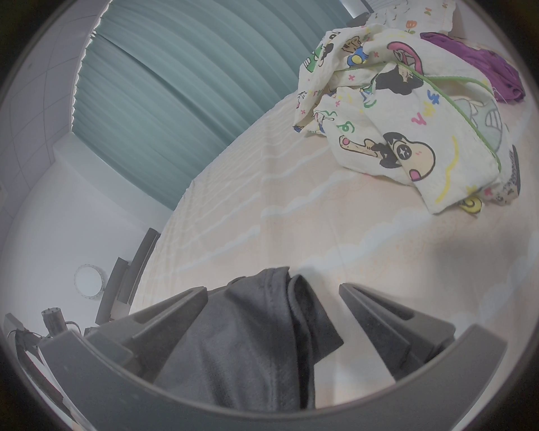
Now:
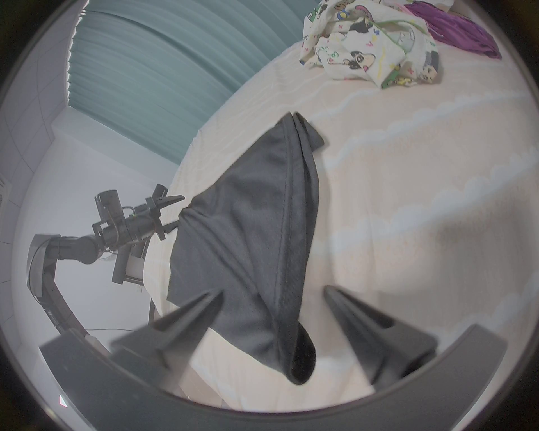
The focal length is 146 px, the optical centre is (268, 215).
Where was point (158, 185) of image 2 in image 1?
[150, 229]
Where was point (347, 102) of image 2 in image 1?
[375, 241]
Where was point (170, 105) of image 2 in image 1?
[167, 151]
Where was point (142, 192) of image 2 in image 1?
[134, 235]
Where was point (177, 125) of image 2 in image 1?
[173, 171]
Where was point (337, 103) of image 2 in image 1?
[358, 239]
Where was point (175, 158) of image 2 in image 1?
[169, 203]
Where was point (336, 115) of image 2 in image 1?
[355, 273]
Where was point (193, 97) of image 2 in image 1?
[189, 146]
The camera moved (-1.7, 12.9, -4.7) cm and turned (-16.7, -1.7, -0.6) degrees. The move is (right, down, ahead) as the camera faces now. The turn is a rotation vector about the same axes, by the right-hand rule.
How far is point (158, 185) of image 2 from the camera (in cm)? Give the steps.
Match in image 1: (150, 229)
Lens distortion: too large to triangulate
Depth ≈ 198.0 cm
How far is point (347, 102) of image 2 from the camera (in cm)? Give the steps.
Match in image 1: (375, 241)
Lens distortion: too large to triangulate
Depth ≈ 13.3 cm
